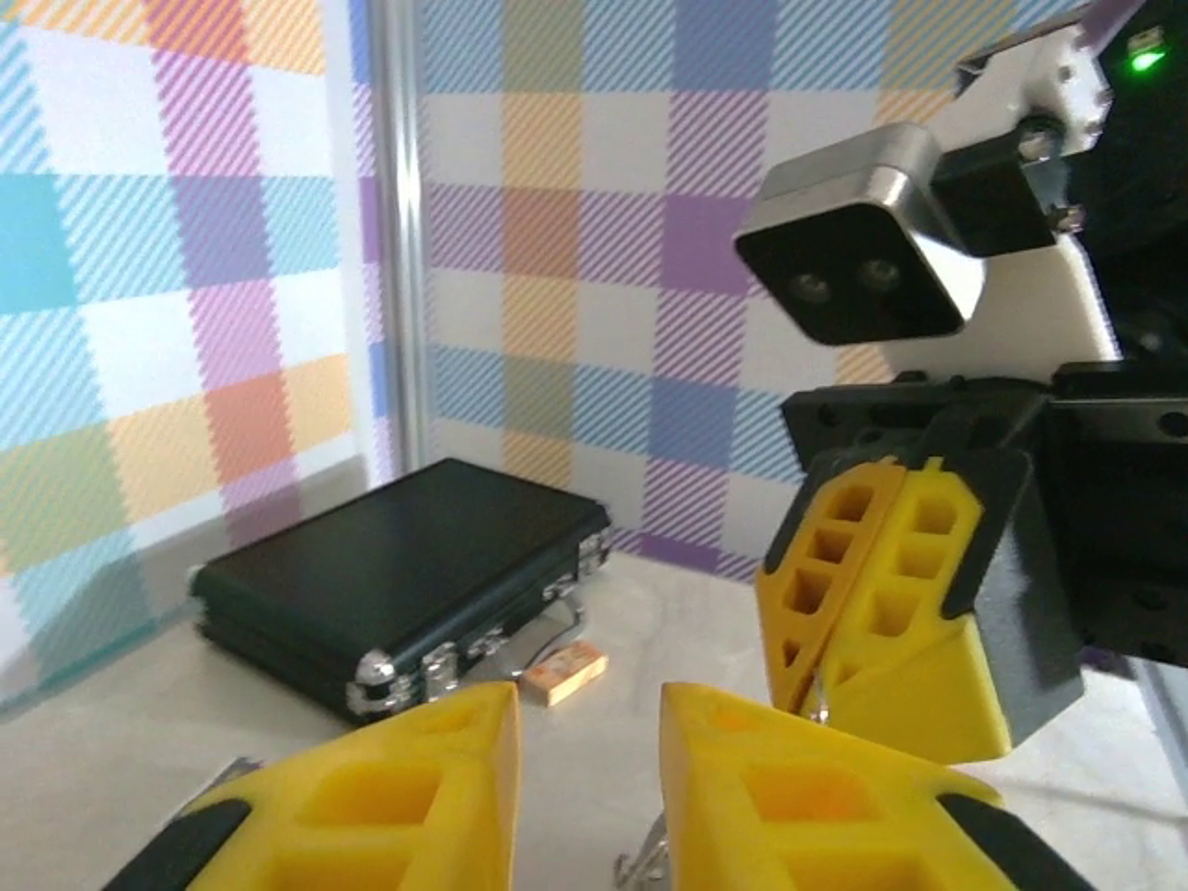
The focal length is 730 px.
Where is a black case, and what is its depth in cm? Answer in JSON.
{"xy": [368, 604], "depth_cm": 50.4}
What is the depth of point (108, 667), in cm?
53.2
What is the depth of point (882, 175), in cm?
13.8
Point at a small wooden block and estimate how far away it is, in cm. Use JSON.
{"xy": [576, 663], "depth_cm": 53.5}
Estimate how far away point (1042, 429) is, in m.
0.15
